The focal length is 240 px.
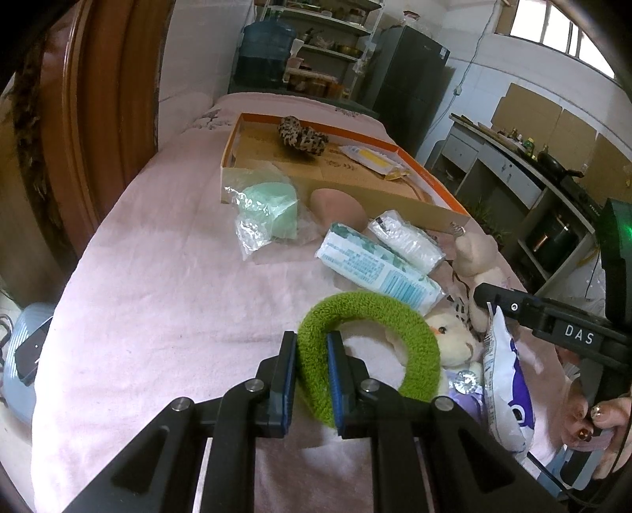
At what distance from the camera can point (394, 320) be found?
122 mm

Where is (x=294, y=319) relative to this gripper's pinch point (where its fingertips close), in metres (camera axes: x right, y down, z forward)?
(-0.011, -0.010, 0.008)

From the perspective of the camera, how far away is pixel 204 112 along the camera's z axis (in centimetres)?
46.1

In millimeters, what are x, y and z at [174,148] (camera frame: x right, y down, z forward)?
(-188, -172, 254)

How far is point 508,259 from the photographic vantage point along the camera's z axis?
1047 mm

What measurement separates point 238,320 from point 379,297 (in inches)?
3.08

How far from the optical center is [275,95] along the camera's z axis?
600 mm

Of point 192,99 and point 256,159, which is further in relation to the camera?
point 192,99

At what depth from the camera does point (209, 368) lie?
0.105 meters

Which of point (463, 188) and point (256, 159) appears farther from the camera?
point (463, 188)

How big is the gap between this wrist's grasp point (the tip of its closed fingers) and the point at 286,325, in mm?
17

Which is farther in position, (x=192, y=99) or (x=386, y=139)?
(x=386, y=139)

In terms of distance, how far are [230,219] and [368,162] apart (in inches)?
9.39

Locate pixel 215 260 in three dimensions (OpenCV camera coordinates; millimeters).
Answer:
(-65, -10, 151)

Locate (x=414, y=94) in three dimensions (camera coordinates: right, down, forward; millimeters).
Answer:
(978, -1758, 1709)

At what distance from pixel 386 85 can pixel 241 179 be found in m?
2.305

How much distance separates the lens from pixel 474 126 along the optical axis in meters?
1.035

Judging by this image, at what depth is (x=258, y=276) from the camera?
0.152 m

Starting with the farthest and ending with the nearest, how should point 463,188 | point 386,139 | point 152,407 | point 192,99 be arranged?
1. point 463,188
2. point 386,139
3. point 192,99
4. point 152,407

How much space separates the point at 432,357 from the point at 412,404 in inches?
1.68

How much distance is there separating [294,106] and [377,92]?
1760mm

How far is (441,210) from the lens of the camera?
0.245 metres

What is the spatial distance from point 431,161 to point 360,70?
1.096 meters

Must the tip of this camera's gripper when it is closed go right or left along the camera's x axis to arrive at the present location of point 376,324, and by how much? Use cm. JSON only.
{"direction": "right", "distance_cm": 4.0}

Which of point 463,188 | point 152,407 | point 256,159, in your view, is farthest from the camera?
point 463,188

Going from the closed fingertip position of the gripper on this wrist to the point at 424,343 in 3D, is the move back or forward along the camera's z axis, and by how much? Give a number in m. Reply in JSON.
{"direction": "back", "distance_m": 0.021}

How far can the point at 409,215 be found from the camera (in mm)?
245
